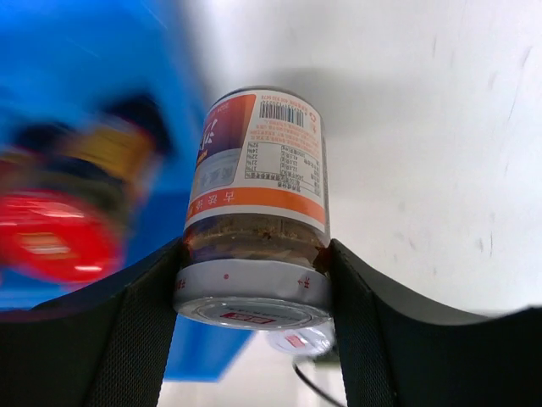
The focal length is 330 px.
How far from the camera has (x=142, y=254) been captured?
0.859ft

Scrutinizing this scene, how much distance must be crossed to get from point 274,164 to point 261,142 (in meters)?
0.012

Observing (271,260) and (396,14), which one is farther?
(396,14)

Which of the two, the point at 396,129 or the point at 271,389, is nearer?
the point at 396,129

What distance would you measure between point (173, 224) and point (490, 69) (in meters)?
0.268

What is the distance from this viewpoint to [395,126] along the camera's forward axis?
0.263 m

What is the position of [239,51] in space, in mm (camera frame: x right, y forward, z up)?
(-23, 233, 111)

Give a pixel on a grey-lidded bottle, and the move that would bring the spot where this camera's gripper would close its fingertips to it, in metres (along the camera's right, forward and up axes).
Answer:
(258, 170), offset (0.002, -0.024, 0.031)

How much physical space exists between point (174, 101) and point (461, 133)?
21.9 cm

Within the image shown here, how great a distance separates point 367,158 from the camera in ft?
0.930

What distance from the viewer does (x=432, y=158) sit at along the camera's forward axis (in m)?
0.279

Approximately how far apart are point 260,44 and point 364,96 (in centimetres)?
8.5

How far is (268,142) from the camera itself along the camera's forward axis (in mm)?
132

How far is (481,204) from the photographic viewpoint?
0.307m

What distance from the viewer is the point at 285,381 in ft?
1.927

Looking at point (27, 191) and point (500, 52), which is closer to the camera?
point (27, 191)

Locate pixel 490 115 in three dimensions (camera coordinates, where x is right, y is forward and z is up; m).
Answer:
(0.168, 0.251, 0.071)

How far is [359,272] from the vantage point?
102 mm
